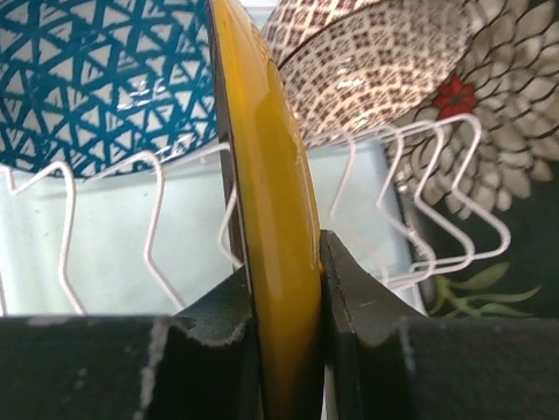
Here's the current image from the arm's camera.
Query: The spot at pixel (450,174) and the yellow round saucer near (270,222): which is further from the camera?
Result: Between the spot at pixel (450,174) and the yellow round saucer near (270,222), the object deeper in the scene is the spot at pixel (450,174).
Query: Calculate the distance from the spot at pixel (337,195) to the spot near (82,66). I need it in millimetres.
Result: The vector from the spot at pixel (337,195) to the spot near (82,66) has a length of 165 mm.
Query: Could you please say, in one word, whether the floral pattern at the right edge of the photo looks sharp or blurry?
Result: Blurry
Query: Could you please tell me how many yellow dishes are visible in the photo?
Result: One yellow dish
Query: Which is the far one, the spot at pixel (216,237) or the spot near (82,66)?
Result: Between the spot at pixel (216,237) and the spot near (82,66), the more distant from the lens is the spot at pixel (216,237).
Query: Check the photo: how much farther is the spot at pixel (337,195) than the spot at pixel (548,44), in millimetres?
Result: Taking the spot at pixel (548,44) as the reference, the spot at pixel (337,195) is farther away by 87 mm.
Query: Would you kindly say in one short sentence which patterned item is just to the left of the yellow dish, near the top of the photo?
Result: A blue item with a white triangle pattern is to the left of the yellow dish.
